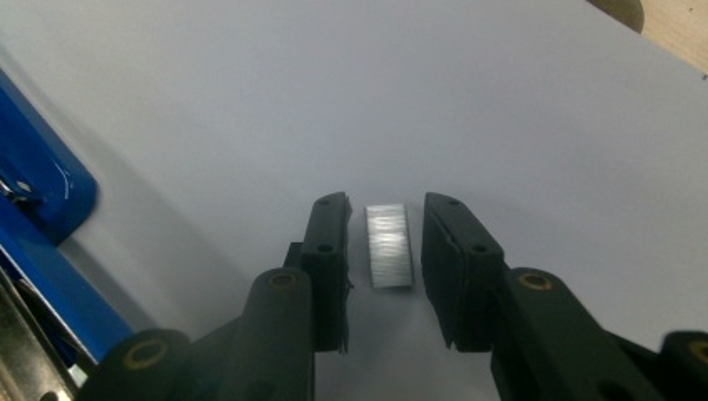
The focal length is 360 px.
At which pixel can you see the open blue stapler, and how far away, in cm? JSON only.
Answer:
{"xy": [39, 243], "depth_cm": 8.8}

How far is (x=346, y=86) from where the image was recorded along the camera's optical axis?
126mm

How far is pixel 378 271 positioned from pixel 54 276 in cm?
7.9

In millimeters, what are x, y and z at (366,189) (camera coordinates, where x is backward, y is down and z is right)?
(-118, -3, 4)

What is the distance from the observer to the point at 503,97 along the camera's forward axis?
0.405 ft

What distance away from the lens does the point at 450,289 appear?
7.4 centimetres

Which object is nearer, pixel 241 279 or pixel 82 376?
pixel 82 376

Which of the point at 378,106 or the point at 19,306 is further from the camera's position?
the point at 378,106

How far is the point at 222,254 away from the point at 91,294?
0.038 meters

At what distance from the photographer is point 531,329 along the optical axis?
5.4 cm

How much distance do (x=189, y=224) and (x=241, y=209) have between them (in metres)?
0.017

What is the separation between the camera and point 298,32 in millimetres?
132

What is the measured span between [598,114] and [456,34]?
0.055m

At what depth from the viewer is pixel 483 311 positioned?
7.0 cm

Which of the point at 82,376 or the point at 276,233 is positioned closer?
the point at 82,376

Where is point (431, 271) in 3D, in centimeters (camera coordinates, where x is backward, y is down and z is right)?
(-9.1, 1.8, 2.0)

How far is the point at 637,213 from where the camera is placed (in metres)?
0.113

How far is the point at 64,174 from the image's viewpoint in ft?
0.364

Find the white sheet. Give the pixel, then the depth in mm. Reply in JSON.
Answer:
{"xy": [466, 101], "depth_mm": 124}
